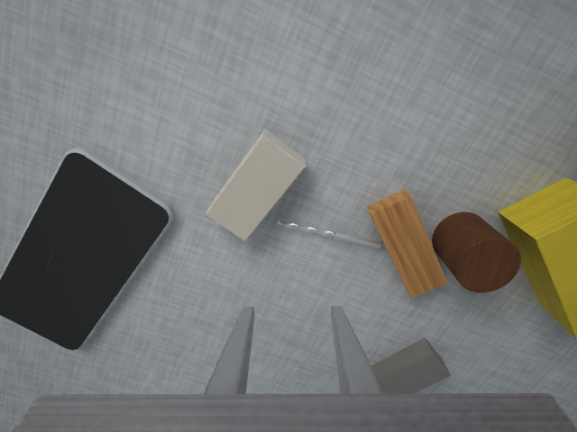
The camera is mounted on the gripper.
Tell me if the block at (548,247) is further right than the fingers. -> Yep.
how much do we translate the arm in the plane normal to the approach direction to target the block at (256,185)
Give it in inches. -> Left: 0.8 inches, then up: 1.1 inches.
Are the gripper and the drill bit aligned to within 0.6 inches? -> Nope.
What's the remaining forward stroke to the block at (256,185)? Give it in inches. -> About 3.1 inches.
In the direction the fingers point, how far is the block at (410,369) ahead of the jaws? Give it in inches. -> About 3.1 inches.
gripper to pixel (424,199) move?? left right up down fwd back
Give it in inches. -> Right: 3.5 inches, then up: 0.4 inches, then forward: 3.9 inches.
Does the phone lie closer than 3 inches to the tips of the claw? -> Nope.
